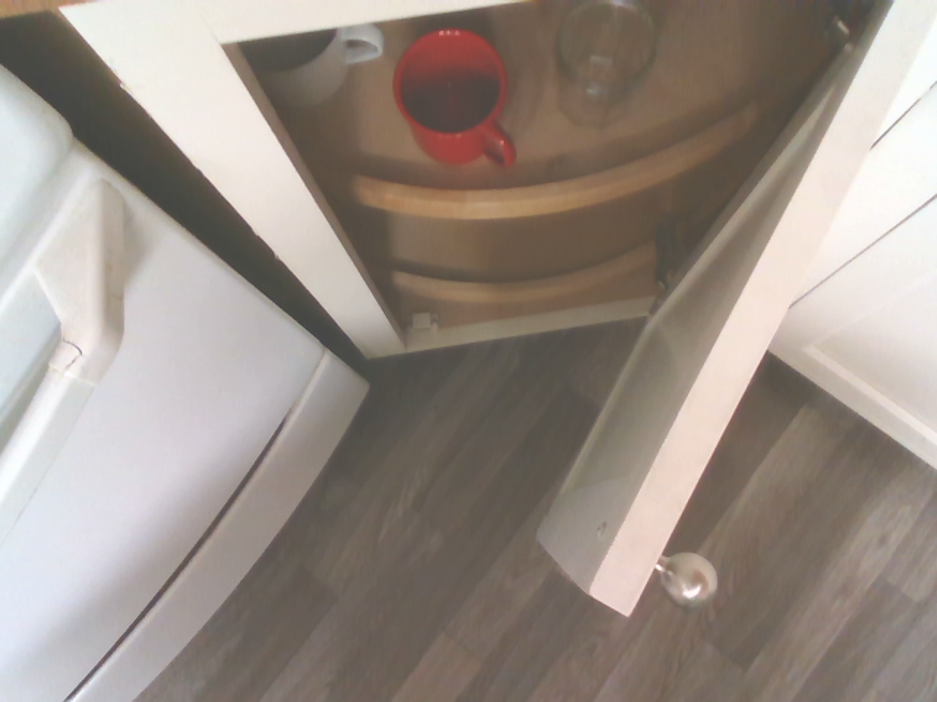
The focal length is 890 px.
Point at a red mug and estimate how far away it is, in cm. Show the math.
Location: (450, 79)
Edges: (444, 29), (459, 163)
Span in pixels = sqrt((459 - 444)**2 + (163 - 29)**2) = 135 px
Physical span ~ 10.5 cm
Depth = focal length * physical span / span in pixels = 890 * 10.5 / 135 = 69.2 cm
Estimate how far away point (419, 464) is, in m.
1.153
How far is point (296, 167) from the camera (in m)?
0.531
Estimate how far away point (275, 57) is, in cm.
71.7
